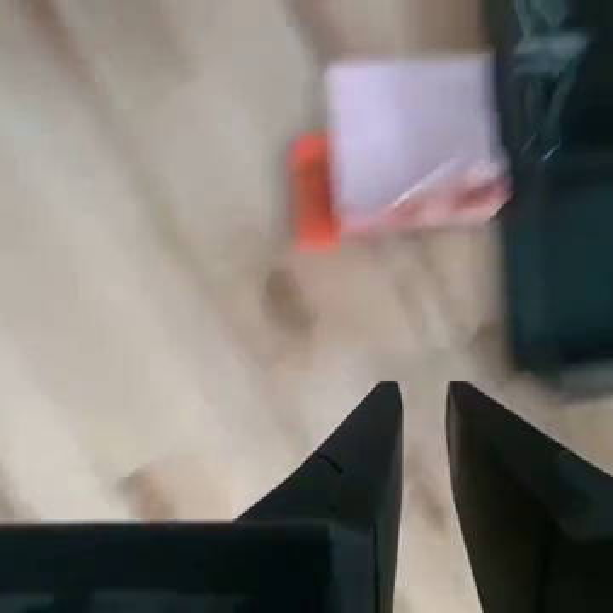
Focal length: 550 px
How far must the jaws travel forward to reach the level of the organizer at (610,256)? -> Approximately 6.9 in.
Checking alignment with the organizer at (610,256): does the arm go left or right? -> Right.
